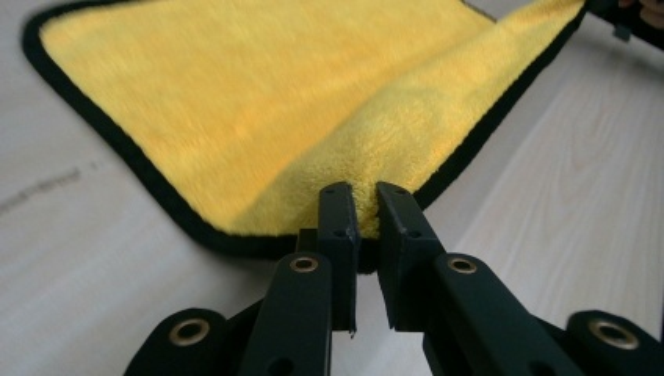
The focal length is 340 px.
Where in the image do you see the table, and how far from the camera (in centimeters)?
(566, 206), 22.3 centimeters

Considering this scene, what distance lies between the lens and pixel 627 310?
0.184m

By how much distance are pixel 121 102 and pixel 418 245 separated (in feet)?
0.616

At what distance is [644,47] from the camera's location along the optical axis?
16.81 inches

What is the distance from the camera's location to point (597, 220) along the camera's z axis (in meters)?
0.221

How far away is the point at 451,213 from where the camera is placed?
0.645 ft

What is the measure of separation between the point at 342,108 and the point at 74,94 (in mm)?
154

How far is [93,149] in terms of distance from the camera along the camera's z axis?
0.167m

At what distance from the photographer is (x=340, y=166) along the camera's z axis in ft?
0.417

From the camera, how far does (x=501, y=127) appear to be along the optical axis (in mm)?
259

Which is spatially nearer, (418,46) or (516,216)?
(516,216)

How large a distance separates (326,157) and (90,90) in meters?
0.149

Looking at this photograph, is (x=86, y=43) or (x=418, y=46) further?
(x=418, y=46)

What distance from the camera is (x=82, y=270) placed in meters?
0.135

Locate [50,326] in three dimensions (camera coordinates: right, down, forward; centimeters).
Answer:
(-10.2, 5.0, 12.2)

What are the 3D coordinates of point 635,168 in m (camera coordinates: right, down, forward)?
(0.238, -0.016, 0.265)

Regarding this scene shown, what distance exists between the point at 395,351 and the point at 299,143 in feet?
0.397

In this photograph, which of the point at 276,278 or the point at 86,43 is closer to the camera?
the point at 276,278
